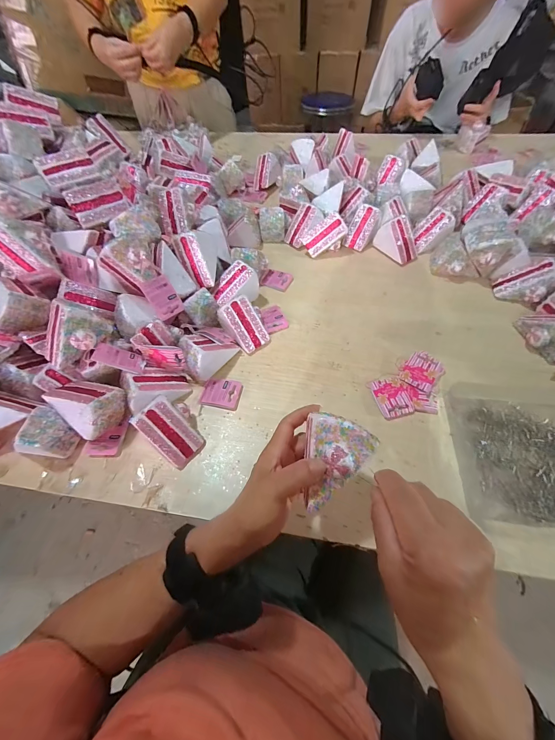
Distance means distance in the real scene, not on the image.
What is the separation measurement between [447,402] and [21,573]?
4.065 feet

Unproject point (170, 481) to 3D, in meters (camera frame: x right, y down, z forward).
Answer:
(-0.136, 0.143, 0.356)

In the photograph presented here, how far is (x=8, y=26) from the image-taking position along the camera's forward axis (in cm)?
134.6

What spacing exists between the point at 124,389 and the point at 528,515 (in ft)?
1.751

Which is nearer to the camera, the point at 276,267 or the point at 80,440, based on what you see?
the point at 80,440

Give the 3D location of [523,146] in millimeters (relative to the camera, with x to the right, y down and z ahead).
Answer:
(762, -692, 863)

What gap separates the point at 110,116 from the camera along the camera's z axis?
174.0 centimetres

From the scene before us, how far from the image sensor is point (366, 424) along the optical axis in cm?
40.1

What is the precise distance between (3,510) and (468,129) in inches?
73.02

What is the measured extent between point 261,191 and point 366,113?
681mm

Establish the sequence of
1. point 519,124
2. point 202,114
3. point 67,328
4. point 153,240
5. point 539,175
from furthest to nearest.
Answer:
1. point 519,124
2. point 202,114
3. point 539,175
4. point 153,240
5. point 67,328

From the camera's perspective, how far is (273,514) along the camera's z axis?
0.234 m

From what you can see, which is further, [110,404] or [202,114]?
[202,114]

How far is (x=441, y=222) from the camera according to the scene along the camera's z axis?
568 mm

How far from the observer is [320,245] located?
0.579m

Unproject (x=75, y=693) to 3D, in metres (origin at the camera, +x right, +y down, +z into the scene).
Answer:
(-0.145, 0.232, 0.200)

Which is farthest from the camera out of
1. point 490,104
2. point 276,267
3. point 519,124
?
point 519,124

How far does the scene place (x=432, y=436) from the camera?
0.393 meters

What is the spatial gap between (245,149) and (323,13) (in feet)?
4.188

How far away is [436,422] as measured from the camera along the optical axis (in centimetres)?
40.1

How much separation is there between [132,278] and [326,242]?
381 millimetres

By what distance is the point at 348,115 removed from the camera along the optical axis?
1689mm

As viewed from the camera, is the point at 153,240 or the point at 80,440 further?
the point at 153,240
